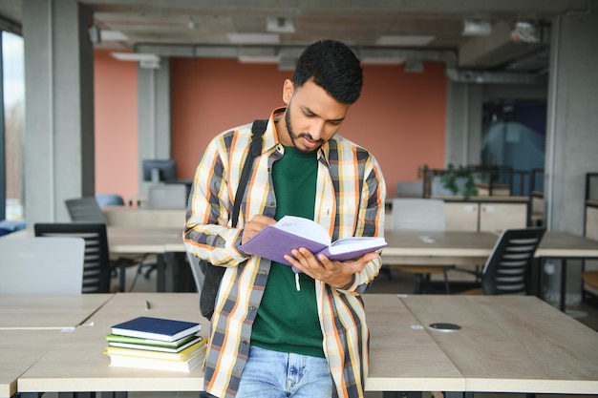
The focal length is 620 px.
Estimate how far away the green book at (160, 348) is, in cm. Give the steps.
Edges: (107, 343), (200, 342)
Real size ~ 26.9 cm
Size in the image = sqrt((200 - 107)**2 + (343 - 342)**2) = 93 px
Distance = focal length * real size / size in the image = 620 * 26.9 / 93 = 179.3 cm
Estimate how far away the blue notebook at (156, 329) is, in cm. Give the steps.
Edges: (117, 324), (194, 333)
Real size ~ 22.8 cm
Size in the image = sqrt((194 - 117)**2 + (333 - 324)**2) = 78 px
Distance = focal length * real size / size in the image = 620 * 22.8 / 78 = 181.2 cm
